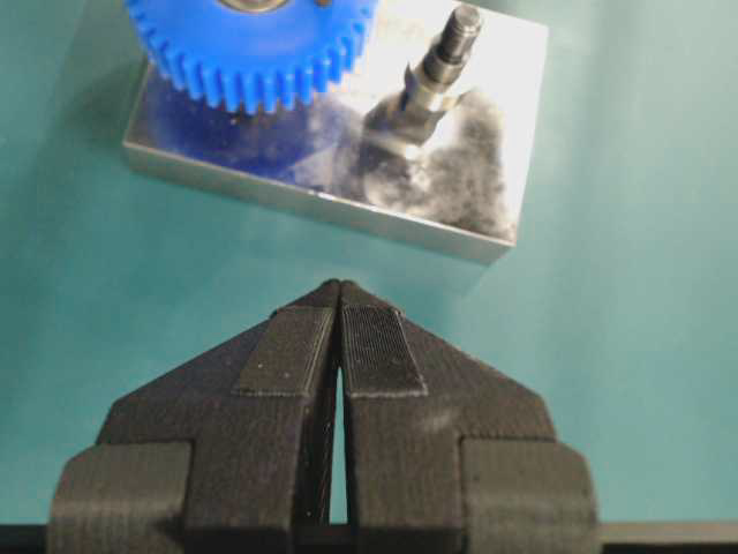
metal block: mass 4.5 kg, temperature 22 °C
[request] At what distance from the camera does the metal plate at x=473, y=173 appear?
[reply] 27.8cm.
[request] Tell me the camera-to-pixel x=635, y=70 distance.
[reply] 33.1cm.
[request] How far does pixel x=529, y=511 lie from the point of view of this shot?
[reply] 7.2cm.
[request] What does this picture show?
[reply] A dark two-fingered gripper points toward a shiny metal block that has a blue gear and an upright metal shaft on it, all over a teal surface.
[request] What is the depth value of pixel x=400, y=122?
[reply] 27.9cm.
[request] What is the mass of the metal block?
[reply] 4.5 kg
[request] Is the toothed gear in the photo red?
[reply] No, it's blue.
